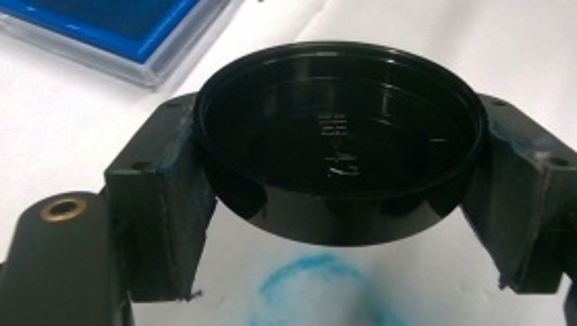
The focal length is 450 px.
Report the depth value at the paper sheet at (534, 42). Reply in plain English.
About 0.18m.
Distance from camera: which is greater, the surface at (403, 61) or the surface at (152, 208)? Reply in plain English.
My answer is the surface at (403, 61).
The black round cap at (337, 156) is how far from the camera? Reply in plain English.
Roughly 0.09m.
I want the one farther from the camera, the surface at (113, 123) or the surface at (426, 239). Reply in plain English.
Looks like the surface at (113, 123).
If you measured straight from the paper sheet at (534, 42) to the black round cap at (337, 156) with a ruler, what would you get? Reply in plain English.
About 0.13m apart.
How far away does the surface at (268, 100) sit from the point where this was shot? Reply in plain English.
The surface at (268, 100) sits about 0.10m away.
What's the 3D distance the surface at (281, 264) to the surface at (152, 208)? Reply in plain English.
Approximately 0.08m.
